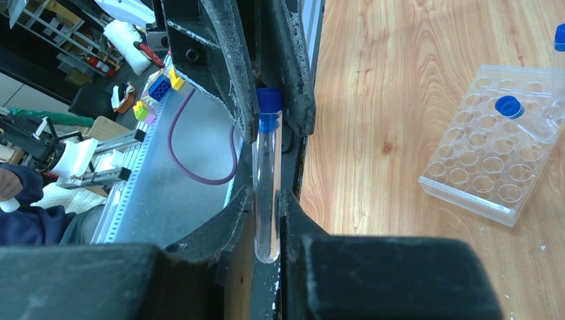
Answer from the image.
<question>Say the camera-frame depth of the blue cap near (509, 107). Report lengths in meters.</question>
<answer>about 0.198 m</answer>
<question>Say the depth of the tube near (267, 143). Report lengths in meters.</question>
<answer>about 0.115 m</answer>
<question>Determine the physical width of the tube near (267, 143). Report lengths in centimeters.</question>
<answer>about 1.2 cm</answer>
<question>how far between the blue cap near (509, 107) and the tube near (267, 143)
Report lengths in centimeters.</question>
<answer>about 18.8 cm</answer>
